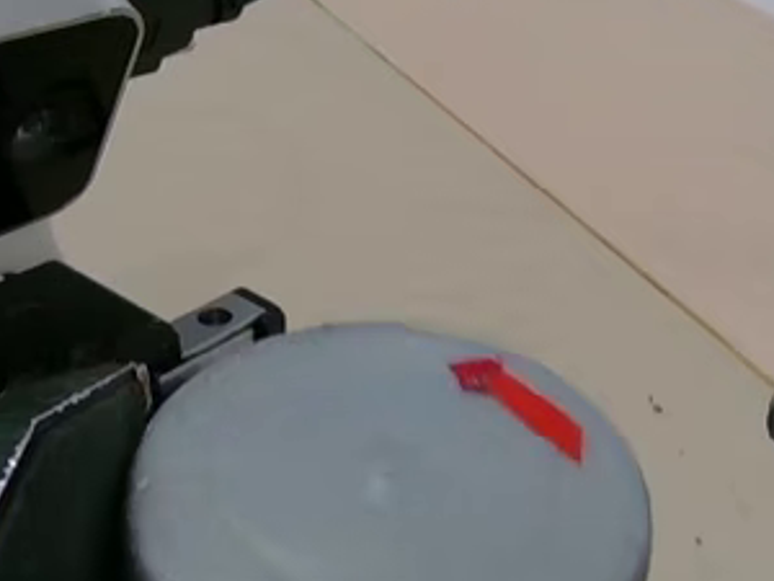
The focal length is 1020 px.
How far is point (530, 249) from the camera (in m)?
0.43
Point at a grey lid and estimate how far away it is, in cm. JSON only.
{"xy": [380, 569], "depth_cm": 7.9}
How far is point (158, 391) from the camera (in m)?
0.14
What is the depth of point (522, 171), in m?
0.50
